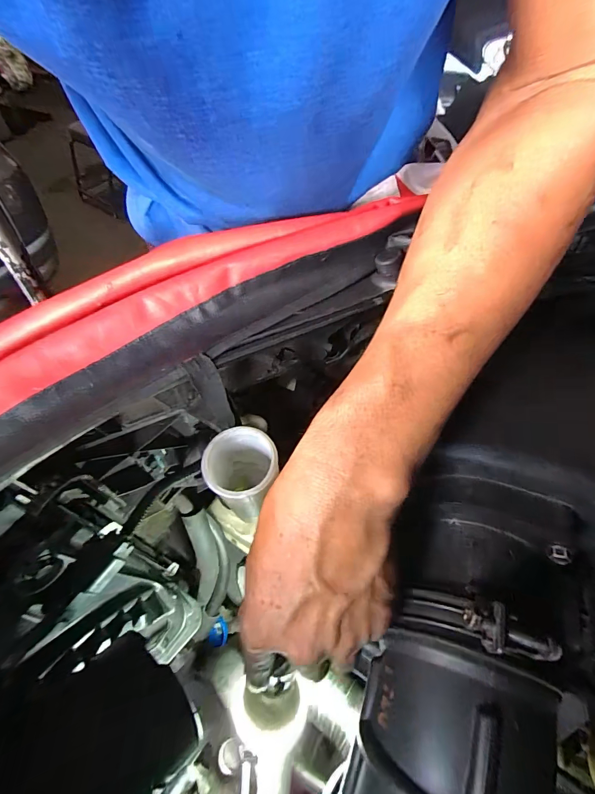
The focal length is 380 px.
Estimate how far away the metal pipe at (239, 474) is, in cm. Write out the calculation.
Edges: (245, 426), (245, 522)
Physical span: about 6.9 cm
Span in pixels = 522 - 426 = 96 px
Depth = focal length * physical span / span in pixels = 380 * 6.9 / 96 = 27.3 cm
